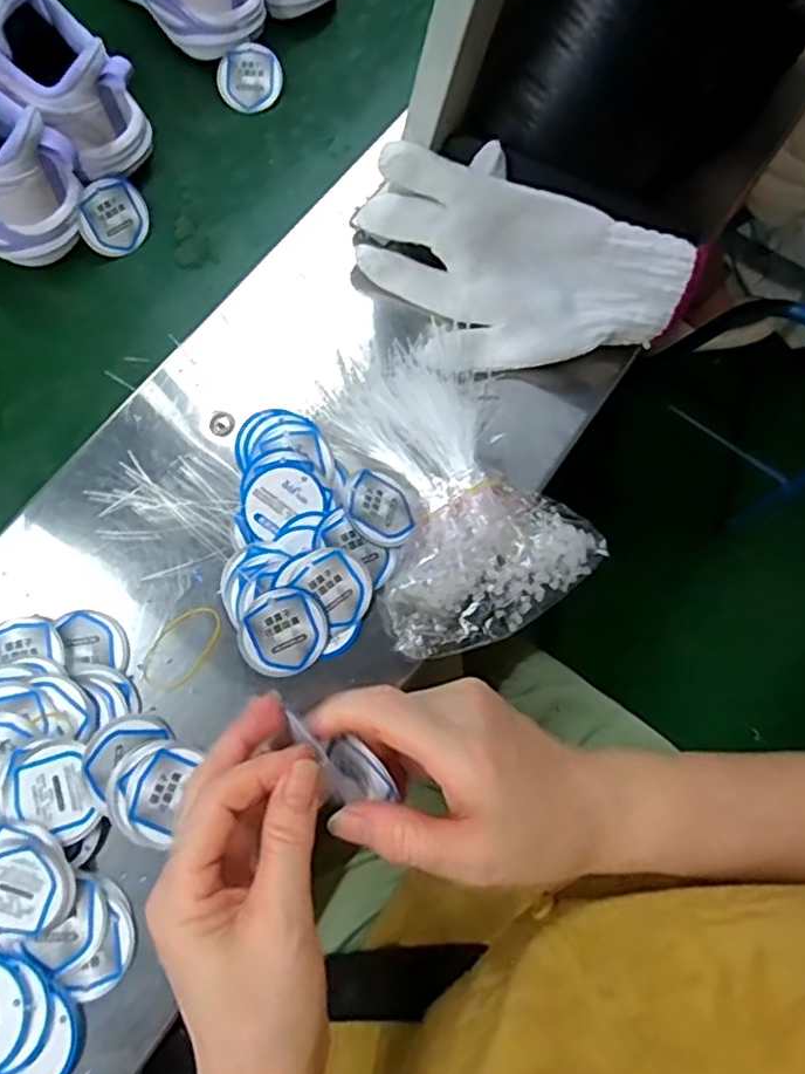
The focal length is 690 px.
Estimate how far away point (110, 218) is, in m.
0.475
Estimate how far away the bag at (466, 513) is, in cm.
41.2
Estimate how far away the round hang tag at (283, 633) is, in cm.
38.2
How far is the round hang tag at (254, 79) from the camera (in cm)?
53.2
